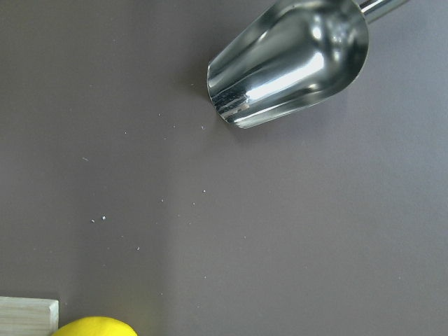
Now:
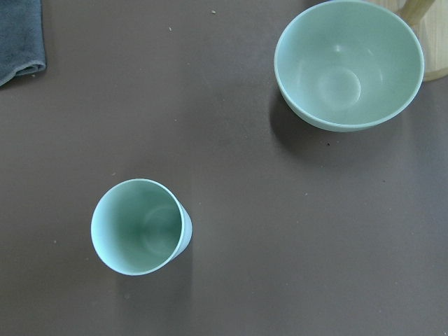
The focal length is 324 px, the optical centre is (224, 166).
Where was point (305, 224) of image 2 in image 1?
[10, 20]
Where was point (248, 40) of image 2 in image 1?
out of view
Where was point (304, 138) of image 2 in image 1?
out of view
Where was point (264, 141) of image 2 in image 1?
out of view
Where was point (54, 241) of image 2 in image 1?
out of view
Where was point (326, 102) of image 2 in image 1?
out of view
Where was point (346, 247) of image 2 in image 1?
[47, 47]
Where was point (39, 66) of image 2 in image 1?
out of view
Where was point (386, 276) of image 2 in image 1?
[82, 77]
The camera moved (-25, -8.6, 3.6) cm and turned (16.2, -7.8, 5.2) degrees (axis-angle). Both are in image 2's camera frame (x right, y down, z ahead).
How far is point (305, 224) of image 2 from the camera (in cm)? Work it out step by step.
Same point in image 1: (10, 20)
Lens distortion: small
Corrected for the turn = (10, 20) rotated by (-16.2, 7.8, -5.2) degrees = (74, 141)
Disparity in x = 74 - 305 = -231 px
Pixels from centre = 74 - 224 = -150 px
Depth = (focal length * move right - pixels from centre * move ahead) / disparity = (324 * (-25) - (-150) * 3.6) / (-231) = (-8100 - (-540)) / (-231) = -7560 / (-231) = 32.7 cm
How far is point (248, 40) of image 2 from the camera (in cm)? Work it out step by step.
Same point in image 1: out of view, so can't triangulate
Depth ≈ 38.2 cm
